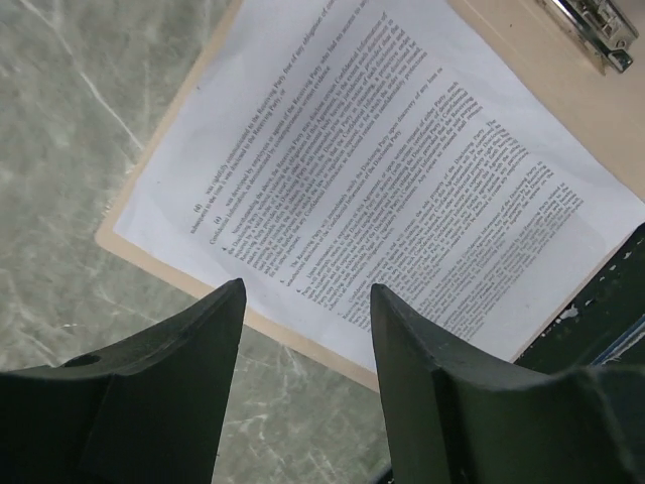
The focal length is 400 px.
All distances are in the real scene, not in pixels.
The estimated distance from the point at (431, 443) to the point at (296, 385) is 233 mm.
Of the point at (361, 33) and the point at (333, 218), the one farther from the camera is the point at (333, 218).
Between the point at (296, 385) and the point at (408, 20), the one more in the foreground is the point at (408, 20).
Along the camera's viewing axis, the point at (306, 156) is 232 mm out.
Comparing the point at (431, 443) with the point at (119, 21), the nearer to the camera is the point at (431, 443).
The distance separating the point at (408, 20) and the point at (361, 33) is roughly 28 mm.
